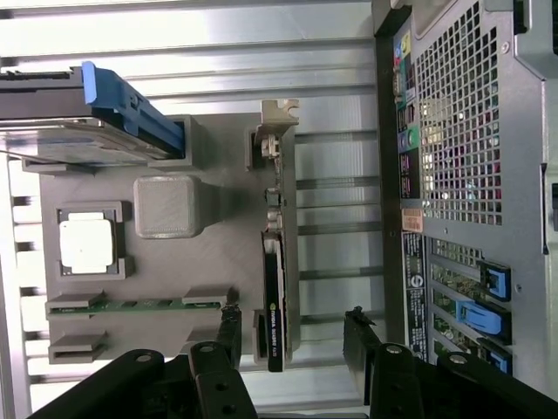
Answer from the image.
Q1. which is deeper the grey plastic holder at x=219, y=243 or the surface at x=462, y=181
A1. The grey plastic holder at x=219, y=243.

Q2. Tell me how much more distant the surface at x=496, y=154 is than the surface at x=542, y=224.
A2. 1.0 inches.

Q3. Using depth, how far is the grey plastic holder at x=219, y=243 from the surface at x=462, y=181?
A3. 7.5 inches.

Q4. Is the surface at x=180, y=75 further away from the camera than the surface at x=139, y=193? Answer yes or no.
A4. Yes.

